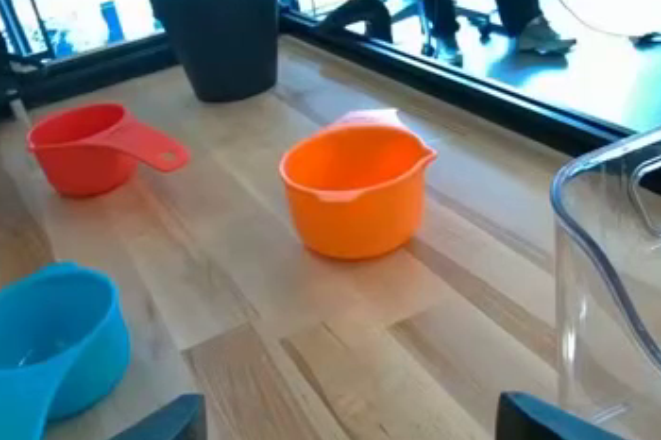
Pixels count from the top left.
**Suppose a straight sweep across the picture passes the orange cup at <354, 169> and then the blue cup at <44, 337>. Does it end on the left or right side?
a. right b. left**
b

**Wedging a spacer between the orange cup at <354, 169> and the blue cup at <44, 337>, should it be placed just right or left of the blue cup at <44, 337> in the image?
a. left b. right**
b

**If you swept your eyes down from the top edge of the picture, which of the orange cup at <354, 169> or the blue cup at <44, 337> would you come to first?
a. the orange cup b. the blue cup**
a

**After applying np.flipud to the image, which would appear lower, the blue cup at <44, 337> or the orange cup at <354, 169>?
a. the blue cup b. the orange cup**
b

